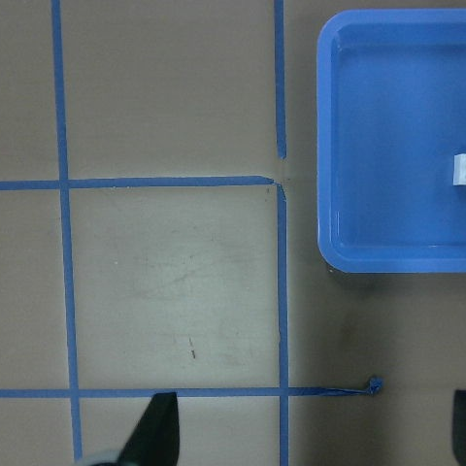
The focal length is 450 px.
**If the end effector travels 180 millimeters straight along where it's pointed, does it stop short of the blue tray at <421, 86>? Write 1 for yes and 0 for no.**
1

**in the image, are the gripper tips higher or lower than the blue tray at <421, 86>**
Lower

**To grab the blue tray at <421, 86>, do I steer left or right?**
Right

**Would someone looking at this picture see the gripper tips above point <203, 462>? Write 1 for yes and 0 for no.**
1

